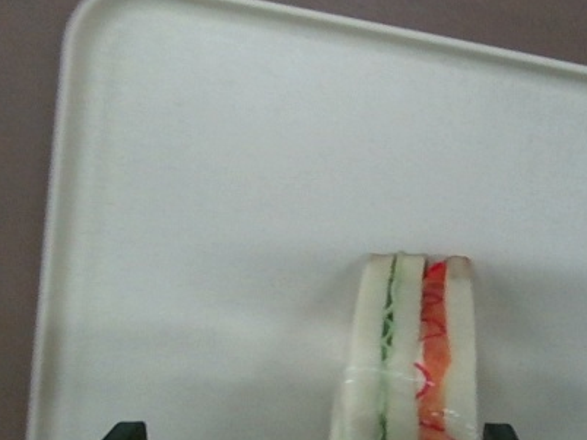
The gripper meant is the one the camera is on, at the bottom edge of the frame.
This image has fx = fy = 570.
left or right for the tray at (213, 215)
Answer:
left
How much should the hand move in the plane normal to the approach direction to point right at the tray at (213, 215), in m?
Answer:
left by 0.056, up by 0.051
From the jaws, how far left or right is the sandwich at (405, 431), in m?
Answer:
right by 0.027
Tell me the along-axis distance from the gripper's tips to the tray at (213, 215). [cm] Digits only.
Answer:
10.9
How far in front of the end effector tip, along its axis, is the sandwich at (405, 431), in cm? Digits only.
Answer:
2.3
